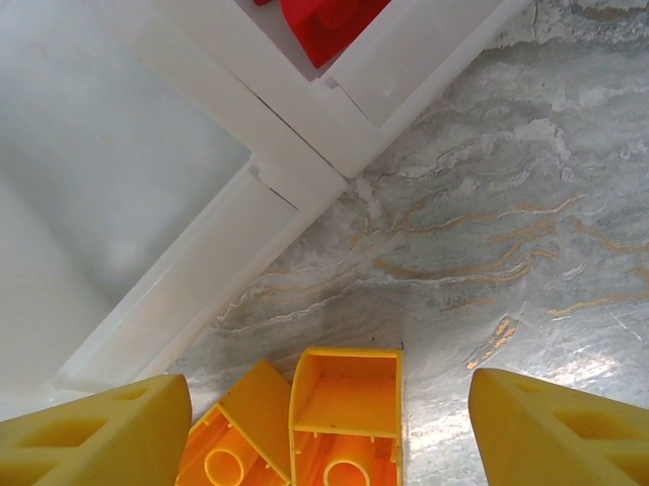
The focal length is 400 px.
Is the tray wall at (295,172) more in the foreground than pixel (303,272)?
Yes

Could you estimate how much farther pixel (81,261) is from the camera than pixel (343,28) (cm)? Answer in a sentence.
Pixel (81,261) is farther by 4.8 centimeters.

Checking: how far is pixel (303,272) from the tray wall at (295,172) (cm)? Tell me briefly.
Roughly 5.5 centimeters in a straight line.

Pixel (160,67) — depth (cm)? Answer in a sentence.
It's 7.8 centimeters away.

What's the camera's distance to pixel (487,178) (cm)? Tell me briefly.
13.5 centimeters, roughly.

How far is pixel (304,300) from where the picture was taken (cm)? Answer in a sentence.
I'd estimate 15.3 centimeters.

What depth would a depth sensor at the camera report for pixel (424,122) (cm)? Tell me briefly.
Close to 13.8 centimeters.

Estimate the distance that separates pixel (343,28) and pixel (160,67). [cm] Tell me briefly.
Looks like 6.7 centimeters.

